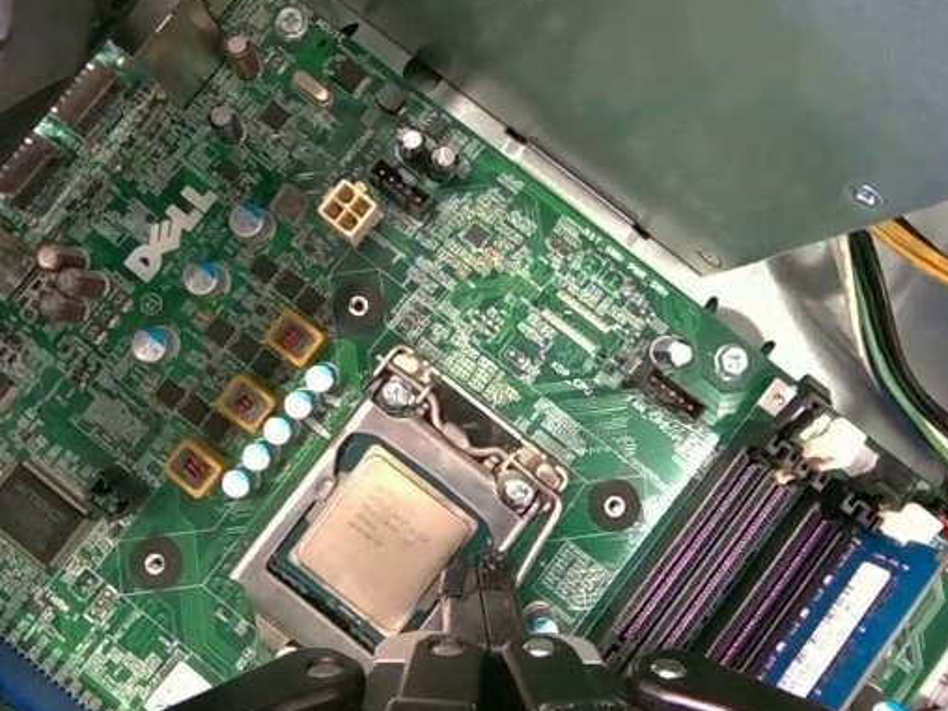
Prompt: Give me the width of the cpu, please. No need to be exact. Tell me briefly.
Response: Close to 3 cm.

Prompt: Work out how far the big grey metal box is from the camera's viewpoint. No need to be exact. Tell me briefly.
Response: Looks like 11 cm.

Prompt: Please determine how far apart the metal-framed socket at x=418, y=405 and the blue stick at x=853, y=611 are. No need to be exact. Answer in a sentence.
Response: My estimate is 10 cm.

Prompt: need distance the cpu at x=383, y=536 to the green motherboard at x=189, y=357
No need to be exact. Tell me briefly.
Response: roughly 6 cm

